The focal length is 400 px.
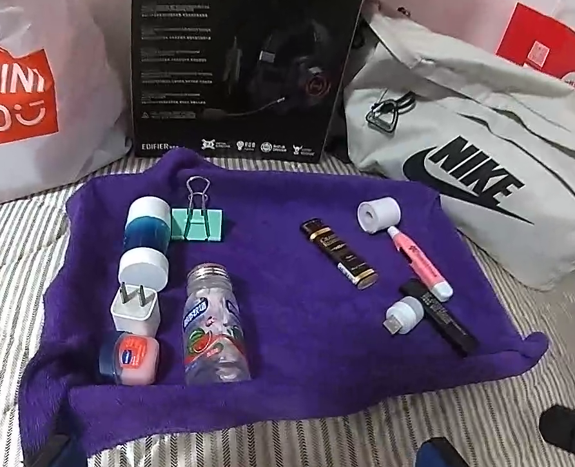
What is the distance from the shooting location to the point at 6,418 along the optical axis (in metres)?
0.186

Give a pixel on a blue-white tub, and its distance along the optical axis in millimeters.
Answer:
[147,241], 269 millimeters

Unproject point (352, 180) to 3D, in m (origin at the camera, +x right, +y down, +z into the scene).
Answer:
(0.062, -0.053, 0.380)

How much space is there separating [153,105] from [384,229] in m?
0.261

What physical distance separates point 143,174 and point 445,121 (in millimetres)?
299

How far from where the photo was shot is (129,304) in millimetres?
235

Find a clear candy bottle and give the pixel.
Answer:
[215, 331]

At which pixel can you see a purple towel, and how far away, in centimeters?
(296,304), 29.3 centimeters

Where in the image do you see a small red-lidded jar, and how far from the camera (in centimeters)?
[130, 358], 21.5 centimeters

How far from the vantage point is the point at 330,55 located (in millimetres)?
372

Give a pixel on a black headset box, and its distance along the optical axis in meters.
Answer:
[244, 53], 0.357 meters

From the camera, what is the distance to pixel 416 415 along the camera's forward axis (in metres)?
0.246

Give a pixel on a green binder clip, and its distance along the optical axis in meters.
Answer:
[197, 223], 0.319 meters

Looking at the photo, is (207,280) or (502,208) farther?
(502,208)

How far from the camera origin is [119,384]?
20.7cm

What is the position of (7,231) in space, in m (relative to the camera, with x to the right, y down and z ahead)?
(-0.260, -0.016, 0.307)

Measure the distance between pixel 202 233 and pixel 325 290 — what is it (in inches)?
4.34

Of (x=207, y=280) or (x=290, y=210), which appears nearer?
(x=207, y=280)

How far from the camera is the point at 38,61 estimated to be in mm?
238

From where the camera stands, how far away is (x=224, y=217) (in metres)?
0.351

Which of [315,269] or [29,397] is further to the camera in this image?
[315,269]

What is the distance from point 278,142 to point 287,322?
0.228 m

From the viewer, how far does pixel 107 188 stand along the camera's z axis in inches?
12.50
